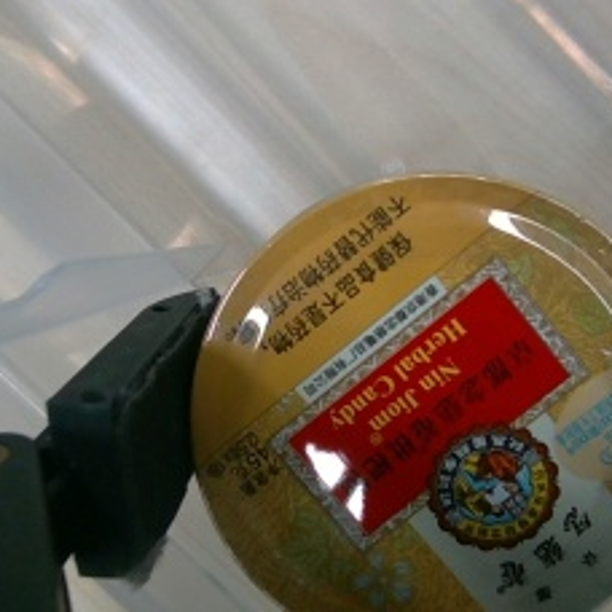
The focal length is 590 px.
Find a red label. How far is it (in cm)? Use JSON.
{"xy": [471, 374], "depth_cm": 6.9}
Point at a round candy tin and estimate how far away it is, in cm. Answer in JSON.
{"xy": [444, 417], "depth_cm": 6.9}
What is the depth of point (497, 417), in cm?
6.9
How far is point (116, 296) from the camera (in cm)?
17.9
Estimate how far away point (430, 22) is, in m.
0.169
